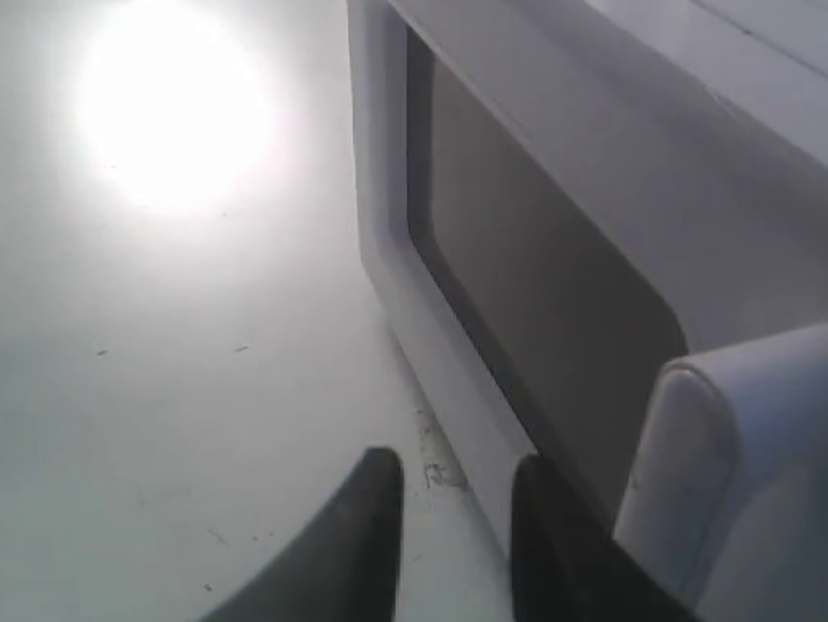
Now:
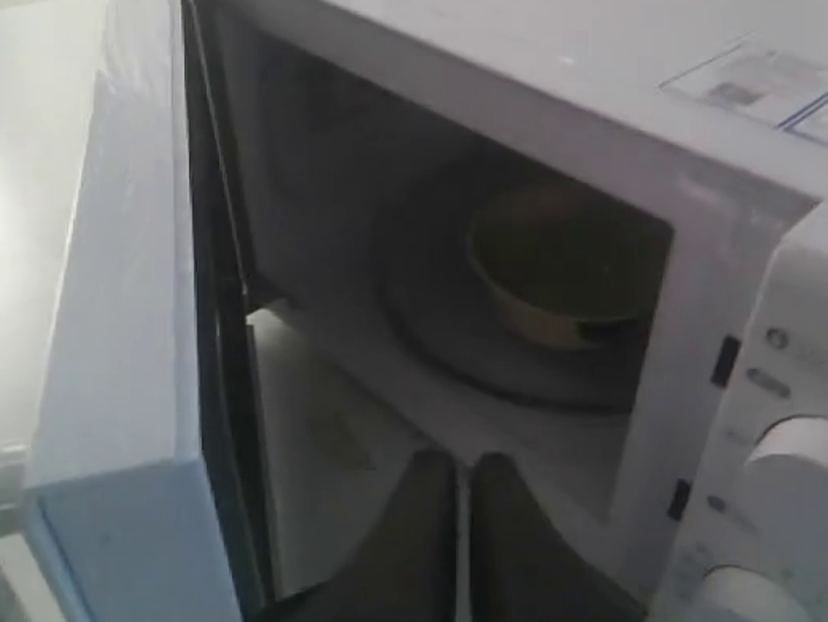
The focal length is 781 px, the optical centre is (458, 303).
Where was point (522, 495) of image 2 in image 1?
on the gripper
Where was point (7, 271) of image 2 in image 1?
[216, 191]
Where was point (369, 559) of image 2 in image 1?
on the gripper
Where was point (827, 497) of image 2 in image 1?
out of view
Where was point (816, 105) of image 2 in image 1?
out of view
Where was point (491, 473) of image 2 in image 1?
on the gripper
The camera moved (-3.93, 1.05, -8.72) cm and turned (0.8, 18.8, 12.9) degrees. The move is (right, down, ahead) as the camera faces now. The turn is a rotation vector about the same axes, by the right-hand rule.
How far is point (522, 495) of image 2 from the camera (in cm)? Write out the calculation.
Match in image 1: it moves with the camera, so can't triangulate
Depth by eye ≈ 10.1 cm
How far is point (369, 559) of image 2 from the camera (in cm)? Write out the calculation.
Match in image 1: it moves with the camera, so can't triangulate
Depth by eye ≈ 8.7 cm
